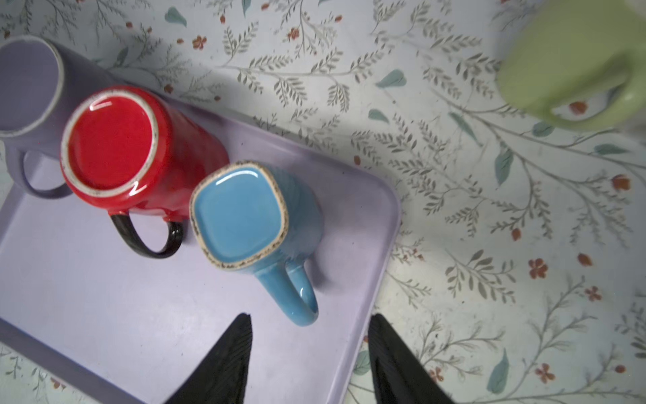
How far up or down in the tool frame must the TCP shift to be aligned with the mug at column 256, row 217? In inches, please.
up 1.0

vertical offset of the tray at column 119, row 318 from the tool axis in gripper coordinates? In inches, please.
down 4.4

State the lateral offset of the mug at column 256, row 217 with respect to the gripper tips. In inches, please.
left 1.1

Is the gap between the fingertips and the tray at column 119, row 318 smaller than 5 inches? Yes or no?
No.

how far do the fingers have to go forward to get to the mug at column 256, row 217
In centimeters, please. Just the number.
3.9

